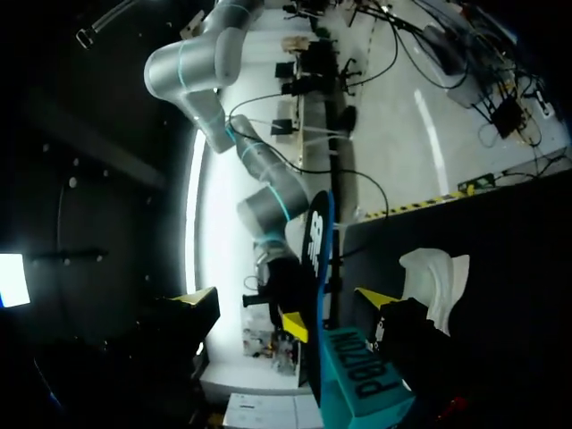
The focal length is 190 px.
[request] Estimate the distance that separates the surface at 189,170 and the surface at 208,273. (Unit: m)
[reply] about 1.8 meters
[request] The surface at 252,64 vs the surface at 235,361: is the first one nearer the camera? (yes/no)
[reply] no
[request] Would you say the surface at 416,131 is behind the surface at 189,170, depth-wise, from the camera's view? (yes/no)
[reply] no
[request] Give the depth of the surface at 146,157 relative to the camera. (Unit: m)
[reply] about 2.4 meters
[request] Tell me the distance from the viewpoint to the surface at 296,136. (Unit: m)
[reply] about 3.2 meters
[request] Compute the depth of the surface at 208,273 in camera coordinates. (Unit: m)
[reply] about 3.0 meters
